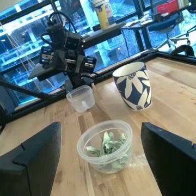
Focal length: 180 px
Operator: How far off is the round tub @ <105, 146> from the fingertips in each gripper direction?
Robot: 2.5cm to the right, 14.2cm down and 17.9cm forward to get there.
